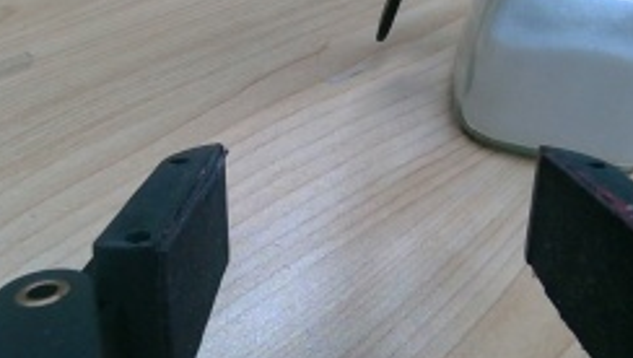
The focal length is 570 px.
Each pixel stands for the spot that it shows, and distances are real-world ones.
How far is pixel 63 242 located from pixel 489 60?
0.138 m

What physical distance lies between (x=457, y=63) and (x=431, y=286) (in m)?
0.088

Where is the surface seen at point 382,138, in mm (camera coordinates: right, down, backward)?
(23, -14, -196)

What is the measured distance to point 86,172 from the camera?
173mm

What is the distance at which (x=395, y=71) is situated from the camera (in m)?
0.225

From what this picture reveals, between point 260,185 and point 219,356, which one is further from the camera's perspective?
point 260,185

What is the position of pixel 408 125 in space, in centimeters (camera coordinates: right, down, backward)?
(3.3, -1.9, -20.2)

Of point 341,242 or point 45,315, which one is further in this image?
point 341,242

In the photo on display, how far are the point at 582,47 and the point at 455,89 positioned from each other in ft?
0.164

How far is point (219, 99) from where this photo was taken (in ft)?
0.665

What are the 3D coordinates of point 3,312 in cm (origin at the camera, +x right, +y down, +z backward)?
(-3.5, 1.5, -6.3)

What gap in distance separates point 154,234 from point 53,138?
13.0 cm

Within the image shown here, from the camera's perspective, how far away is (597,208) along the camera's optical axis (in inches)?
3.13

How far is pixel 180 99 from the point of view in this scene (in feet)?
0.658

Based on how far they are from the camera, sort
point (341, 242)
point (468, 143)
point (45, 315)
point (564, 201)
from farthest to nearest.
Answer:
point (468, 143), point (341, 242), point (564, 201), point (45, 315)

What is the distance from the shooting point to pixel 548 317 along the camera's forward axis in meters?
0.152

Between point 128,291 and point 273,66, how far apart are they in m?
0.160

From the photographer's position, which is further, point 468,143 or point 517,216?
point 468,143

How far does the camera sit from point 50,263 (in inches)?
5.93

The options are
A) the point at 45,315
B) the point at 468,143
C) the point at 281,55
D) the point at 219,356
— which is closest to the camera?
the point at 45,315

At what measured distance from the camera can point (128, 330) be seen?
72 millimetres

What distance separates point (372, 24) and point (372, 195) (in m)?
0.102

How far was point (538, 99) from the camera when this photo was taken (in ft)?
0.587
